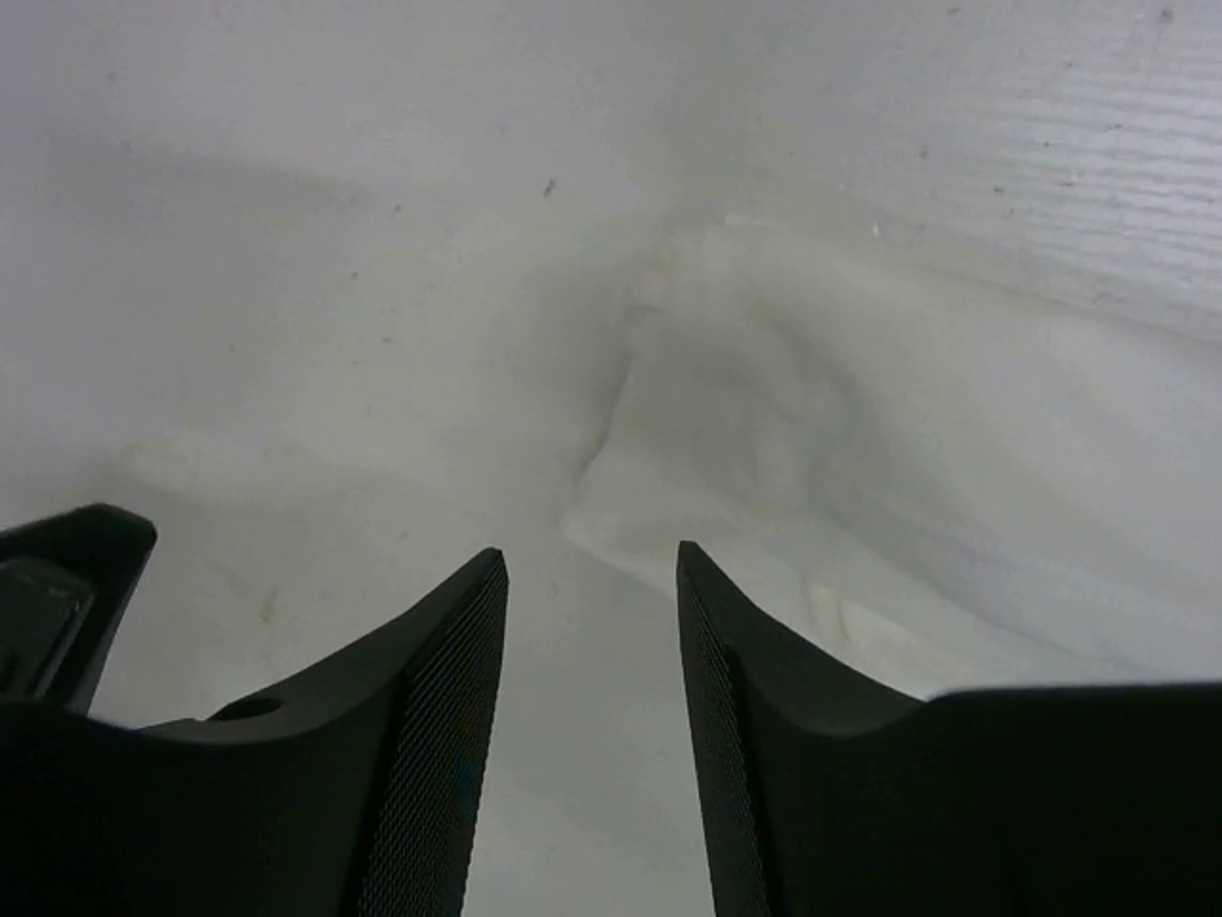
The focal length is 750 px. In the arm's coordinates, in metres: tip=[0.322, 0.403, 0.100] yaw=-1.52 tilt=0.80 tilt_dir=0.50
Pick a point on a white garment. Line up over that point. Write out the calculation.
White garment: at (951, 472)
Spot straight below the gripper: (706, 491)
Offset right in the picture: about 0.065 m
Offset up in the picture: about 0.010 m
Picture right, in the arm's axes = (cos(yaw), sin(yaw)) = (cos(-1.52), sin(-1.52)) = (0.051, -0.999)
Picture up, in the arm's axes = (-sin(yaw), cos(yaw)) = (0.999, 0.051)
Move = offset right * picture right + offset up * picture up = 0.065 * (0.051, -0.999) + 0.010 * (0.999, 0.051) = (0.013, -0.064) m
New position = tip + move = (0.322, 0.403) + (0.013, -0.064) = (0.335, 0.339) m
Distance to move = sqrt(0.013^2 + (-0.064)^2) = 0.065 m
Already lined up (within 0.02 m)? 0.065 >= 0.02, so no
